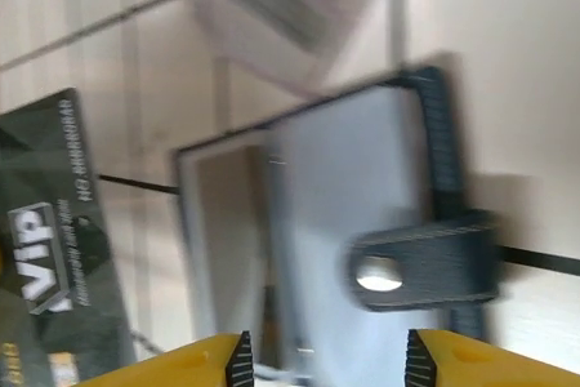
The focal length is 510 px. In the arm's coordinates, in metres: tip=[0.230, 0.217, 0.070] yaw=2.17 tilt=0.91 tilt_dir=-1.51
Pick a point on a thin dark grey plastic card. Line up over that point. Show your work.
Thin dark grey plastic card: at (35, 243)
Going straight down, the gripper lands at: (466, 304)
Error right in the picture ≈ -0.090 m
Error up in the picture ≈ 0.014 m
Picture right, in the arm's axes = (cos(yaw), sin(yaw)) = (cos(2.17), sin(2.17)) = (-0.564, 0.826)
Picture up, in the arm's axes = (-sin(yaw), cos(yaw)) = (-0.826, -0.564)
Move = error right × picture right + error up × picture up = -0.090 × (-0.564, 0.826) + 0.014 × (-0.826, -0.564) = (0.039, -0.082) m
Target = tip + move = (0.230, 0.217) + (0.039, -0.082) = (0.269, 0.135) m
Distance to move = √(0.039² + (-0.082)²) = 0.091 m
Lined up already (within 0.02 m)? 0.091 ≥ 0.02, so no
